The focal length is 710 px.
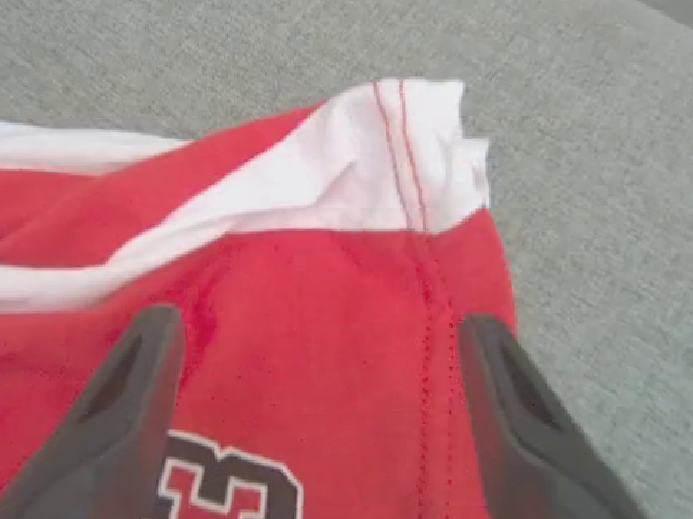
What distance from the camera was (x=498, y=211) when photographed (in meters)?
0.170

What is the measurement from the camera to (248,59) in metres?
0.182

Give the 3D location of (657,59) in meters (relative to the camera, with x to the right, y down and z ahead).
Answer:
(0.084, -0.054, 0.197)

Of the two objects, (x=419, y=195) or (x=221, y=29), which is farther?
(x=221, y=29)

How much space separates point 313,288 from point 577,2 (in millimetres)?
121

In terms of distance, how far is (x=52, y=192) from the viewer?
14.9 cm

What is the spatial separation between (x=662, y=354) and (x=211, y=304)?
98 mm

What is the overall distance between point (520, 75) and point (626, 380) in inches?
3.24

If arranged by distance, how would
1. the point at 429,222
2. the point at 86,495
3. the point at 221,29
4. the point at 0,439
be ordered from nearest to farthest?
the point at 86,495 → the point at 0,439 → the point at 429,222 → the point at 221,29

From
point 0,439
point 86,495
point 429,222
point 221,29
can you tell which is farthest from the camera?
point 221,29

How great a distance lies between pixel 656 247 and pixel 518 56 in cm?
6.1

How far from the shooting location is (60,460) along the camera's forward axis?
7.4 centimetres

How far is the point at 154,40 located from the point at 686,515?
0.165m

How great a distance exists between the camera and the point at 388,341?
0.147 meters

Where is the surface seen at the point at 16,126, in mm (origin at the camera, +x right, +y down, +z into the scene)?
(-78, -31, 161)

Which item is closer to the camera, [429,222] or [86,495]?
[86,495]

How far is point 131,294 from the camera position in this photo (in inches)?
5.27

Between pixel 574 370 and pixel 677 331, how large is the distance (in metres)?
0.027

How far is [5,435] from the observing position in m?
0.130

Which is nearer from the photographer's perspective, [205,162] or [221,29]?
[205,162]

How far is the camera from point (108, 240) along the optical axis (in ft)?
0.445

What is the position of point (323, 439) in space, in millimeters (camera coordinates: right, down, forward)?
(-5, 35, 136)

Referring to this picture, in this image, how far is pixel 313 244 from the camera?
0.149 m
